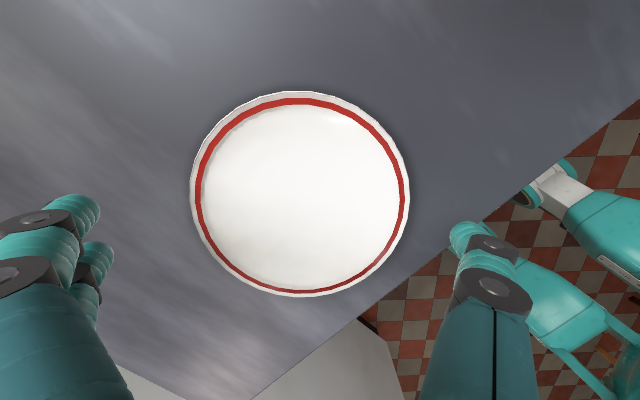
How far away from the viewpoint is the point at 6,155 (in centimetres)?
15.2

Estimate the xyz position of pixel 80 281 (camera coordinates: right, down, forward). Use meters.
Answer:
(-0.086, 0.029, 0.085)

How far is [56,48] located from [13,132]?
0.062m

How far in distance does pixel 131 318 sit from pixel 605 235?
690 mm

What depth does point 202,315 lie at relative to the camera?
0.659 feet

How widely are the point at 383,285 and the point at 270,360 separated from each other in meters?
0.129

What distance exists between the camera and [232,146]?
0.462 ft

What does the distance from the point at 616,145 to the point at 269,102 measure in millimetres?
1486

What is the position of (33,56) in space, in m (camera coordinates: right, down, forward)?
(-0.162, -0.081, 0.134)

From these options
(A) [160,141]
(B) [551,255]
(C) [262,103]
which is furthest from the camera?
(B) [551,255]

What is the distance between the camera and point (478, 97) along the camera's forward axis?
14.7cm

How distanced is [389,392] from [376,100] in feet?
3.715

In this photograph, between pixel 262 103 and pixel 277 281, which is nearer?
pixel 262 103

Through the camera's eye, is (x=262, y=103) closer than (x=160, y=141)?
Yes

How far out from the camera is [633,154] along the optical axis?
97.3 cm

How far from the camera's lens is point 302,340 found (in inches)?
8.40

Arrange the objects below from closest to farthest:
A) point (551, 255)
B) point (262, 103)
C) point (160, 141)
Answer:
point (262, 103), point (160, 141), point (551, 255)

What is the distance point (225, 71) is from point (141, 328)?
220mm

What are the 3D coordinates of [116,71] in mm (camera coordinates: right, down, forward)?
(-118, -74, 138)

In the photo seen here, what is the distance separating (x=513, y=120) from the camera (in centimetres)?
15.2

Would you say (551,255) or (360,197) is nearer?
(360,197)

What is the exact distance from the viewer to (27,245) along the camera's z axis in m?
0.064

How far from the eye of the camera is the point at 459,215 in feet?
0.572
